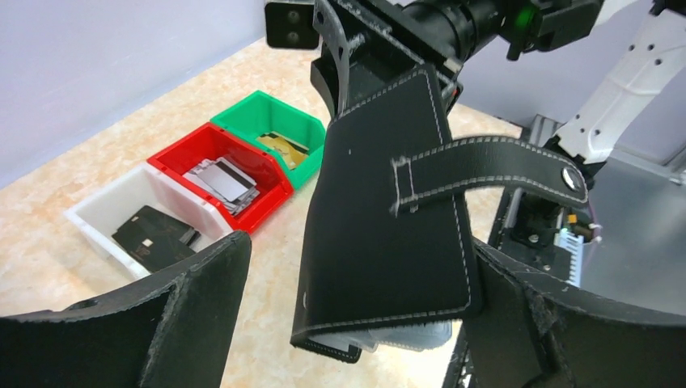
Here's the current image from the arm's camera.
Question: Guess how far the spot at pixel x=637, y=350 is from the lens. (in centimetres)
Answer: 5.1 cm

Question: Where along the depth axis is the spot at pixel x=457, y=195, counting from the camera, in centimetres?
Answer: 11.4 cm

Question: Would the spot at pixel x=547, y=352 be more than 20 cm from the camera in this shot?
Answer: nope

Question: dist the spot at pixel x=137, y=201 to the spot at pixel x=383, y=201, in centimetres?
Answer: 49.7 cm

